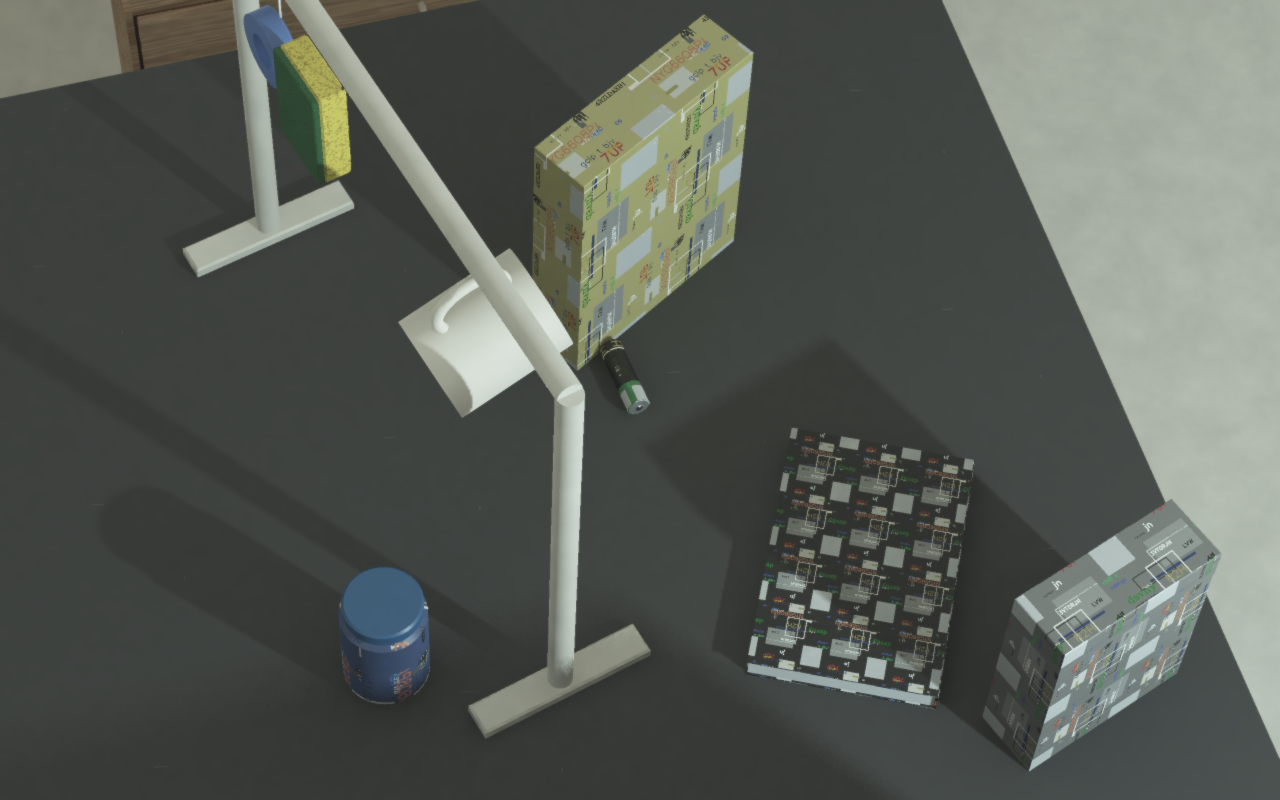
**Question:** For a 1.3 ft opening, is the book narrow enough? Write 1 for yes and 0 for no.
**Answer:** 1

